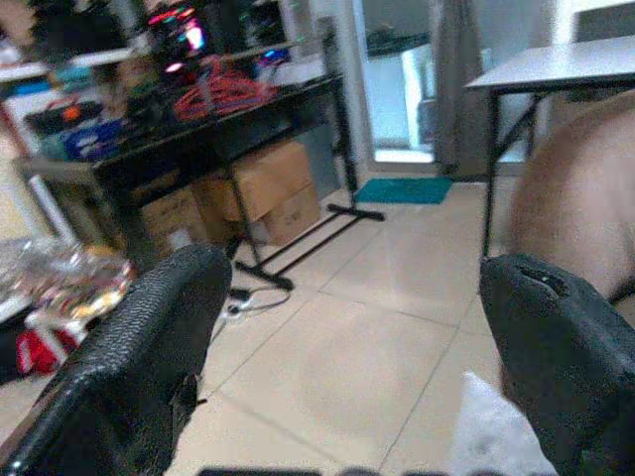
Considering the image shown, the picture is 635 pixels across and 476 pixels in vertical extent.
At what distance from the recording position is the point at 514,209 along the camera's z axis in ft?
2.351

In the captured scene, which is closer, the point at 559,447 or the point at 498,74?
the point at 559,447

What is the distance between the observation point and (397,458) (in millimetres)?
944

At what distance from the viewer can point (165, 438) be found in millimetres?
70

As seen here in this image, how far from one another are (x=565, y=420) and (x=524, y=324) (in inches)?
0.70

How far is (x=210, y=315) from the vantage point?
0.284 ft

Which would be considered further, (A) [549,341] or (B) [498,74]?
(B) [498,74]

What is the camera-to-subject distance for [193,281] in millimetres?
75

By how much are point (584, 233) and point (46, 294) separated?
1.408 metres

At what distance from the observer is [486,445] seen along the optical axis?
2.014ft

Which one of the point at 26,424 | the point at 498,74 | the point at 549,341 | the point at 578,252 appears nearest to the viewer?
the point at 26,424

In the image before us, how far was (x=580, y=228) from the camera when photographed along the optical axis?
26.42 inches

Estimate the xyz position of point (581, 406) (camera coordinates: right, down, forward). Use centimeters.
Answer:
(4.2, 2.7, 6.5)

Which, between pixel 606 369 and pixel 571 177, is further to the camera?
pixel 571 177

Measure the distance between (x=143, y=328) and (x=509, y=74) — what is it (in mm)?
1277

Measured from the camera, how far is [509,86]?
101.4cm

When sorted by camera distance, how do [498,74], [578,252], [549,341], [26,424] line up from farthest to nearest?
[498,74] > [578,252] > [549,341] > [26,424]

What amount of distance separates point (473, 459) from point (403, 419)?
42.5 centimetres

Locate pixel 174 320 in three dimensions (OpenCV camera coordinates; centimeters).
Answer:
(-2.6, 1.5, 7.1)

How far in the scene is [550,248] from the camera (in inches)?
26.34

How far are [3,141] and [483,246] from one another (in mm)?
1788

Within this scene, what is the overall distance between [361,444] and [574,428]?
3.403 feet

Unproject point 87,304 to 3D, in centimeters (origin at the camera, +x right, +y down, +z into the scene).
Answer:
(-73.7, 21.2, 126.6)
